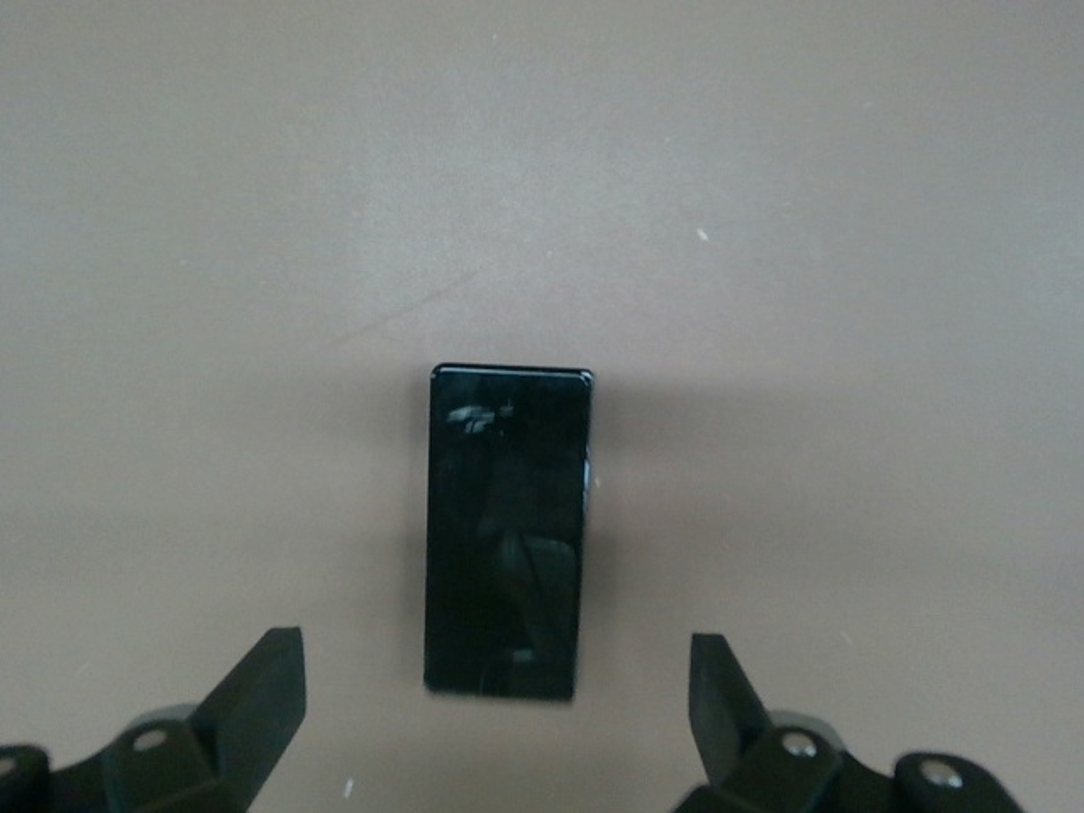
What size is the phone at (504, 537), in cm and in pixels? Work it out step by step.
Real span ≈ 15.3 cm
Edges: (498, 695), (512, 367)
Span in pixels = √((512 - 498)² + (695 - 367)²) = 328 px
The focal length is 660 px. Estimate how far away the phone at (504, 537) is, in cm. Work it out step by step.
Distance from the camera = focal length × real span / span in pixels = 660 × 15.3 / 328 = 30.8 cm
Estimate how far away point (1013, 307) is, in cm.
28.9
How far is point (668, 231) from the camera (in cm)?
28.7
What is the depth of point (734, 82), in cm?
27.8
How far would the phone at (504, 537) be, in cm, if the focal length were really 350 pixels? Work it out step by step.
Distance from the camera = focal length × real span / span in pixels = 350 × 15.3 / 328 = 16.3 cm
